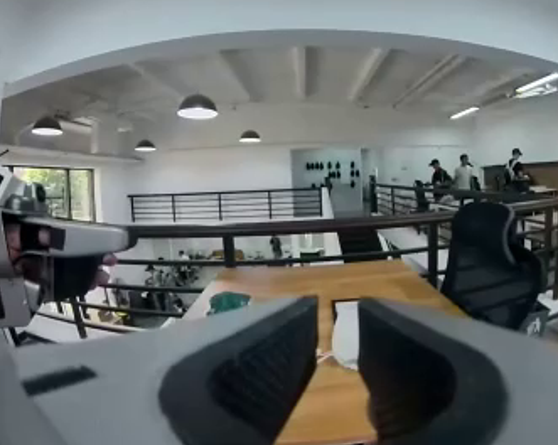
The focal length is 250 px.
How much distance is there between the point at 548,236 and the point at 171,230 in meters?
2.959

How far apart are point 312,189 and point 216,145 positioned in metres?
2.872

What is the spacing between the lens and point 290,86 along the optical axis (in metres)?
5.588

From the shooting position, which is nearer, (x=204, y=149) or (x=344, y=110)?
(x=344, y=110)

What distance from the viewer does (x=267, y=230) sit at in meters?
1.522

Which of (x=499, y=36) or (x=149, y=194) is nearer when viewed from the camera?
(x=499, y=36)

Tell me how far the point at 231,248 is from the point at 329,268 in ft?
2.000

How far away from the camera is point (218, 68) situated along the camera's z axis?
14.578 ft

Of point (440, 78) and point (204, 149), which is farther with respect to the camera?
point (204, 149)

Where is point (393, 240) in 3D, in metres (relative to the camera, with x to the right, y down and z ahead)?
(2.566, 0.468, 5.420)

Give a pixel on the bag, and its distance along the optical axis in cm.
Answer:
[343,334], 74.9 cm

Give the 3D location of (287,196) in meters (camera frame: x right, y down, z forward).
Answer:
(0.216, -0.711, 7.015)

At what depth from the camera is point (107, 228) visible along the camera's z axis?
23.8 centimetres

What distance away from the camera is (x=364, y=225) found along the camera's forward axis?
1.457 meters

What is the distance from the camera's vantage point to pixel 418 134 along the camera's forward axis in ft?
20.008

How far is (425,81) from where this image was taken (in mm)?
4391

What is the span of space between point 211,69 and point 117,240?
533.4 cm

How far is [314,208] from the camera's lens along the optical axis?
7008mm
